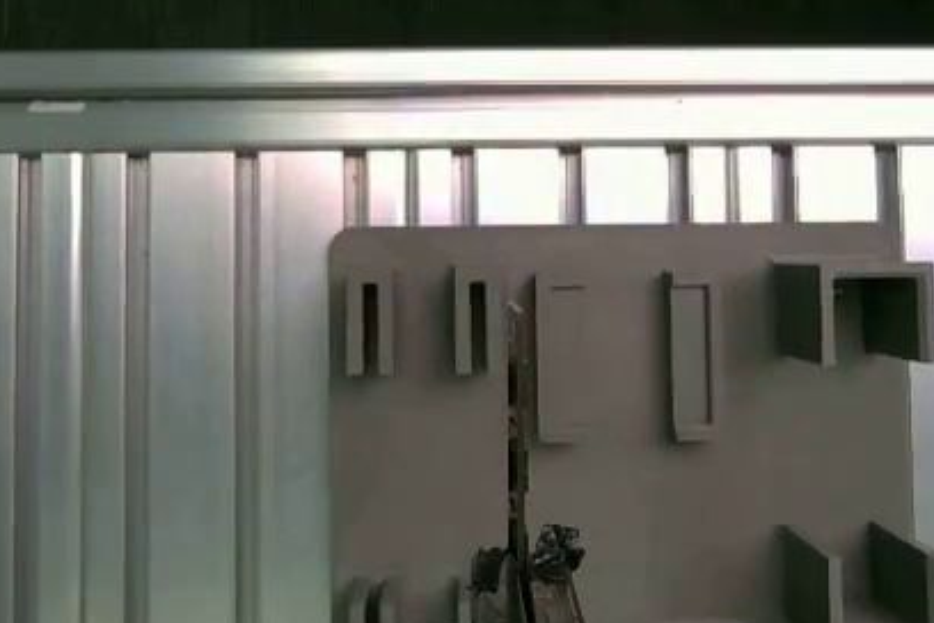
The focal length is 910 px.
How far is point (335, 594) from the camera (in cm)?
31.7
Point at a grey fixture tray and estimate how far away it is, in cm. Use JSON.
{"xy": [719, 367], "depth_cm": 31.3}
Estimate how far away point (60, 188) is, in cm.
32.6
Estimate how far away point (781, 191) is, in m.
0.33
